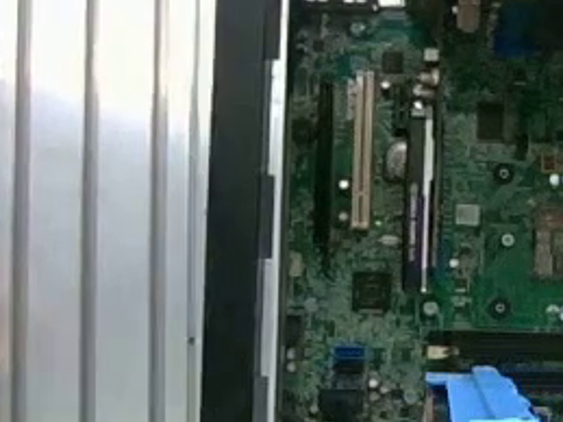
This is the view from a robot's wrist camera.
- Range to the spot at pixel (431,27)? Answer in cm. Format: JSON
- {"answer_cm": 48.4}
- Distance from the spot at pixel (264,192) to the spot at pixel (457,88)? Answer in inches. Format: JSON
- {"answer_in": 7.5}
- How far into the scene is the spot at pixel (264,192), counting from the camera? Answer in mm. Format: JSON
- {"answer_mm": 335}
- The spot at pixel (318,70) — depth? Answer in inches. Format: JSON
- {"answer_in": 19.5}
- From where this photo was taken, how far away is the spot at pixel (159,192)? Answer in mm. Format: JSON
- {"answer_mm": 522}
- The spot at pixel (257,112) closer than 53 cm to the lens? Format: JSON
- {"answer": true}
